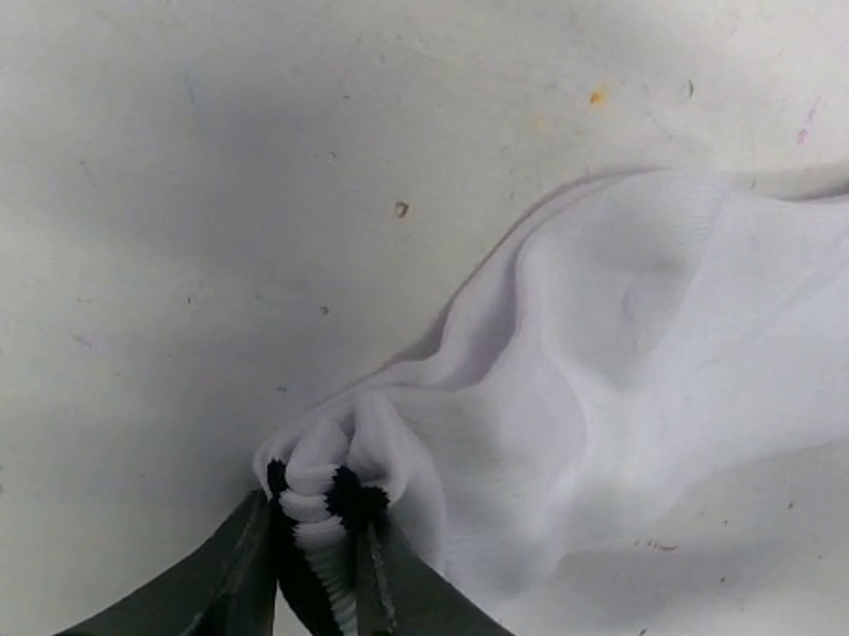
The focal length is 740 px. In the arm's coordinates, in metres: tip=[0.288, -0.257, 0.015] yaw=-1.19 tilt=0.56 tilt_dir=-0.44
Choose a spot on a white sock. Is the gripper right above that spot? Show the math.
White sock: at (674, 328)
Spot straight below the gripper: (318, 509)
Error right in the image: about 0.088 m
Error up in the image: about 0.025 m
Image right, in the arm's axes = (cos(yaw), sin(yaw)) = (cos(-1.19), sin(-1.19)) = (0.372, -0.928)
Image up, in the arm's axes = (-sin(yaw), cos(yaw)) = (0.928, 0.372)
Move = error right * image right + error up * image up = 0.088 * (0.372, -0.928) + 0.025 * (0.928, 0.372) = (0.056, -0.072) m
Target = tip + move = (0.288, -0.257) + (0.056, -0.072) = (0.344, -0.329) m
Distance to move = sqrt(0.056^2 + (-0.072)^2) = 0.091 m
Lined up (within 0.02 m)? 0.091 >= 0.02, so no
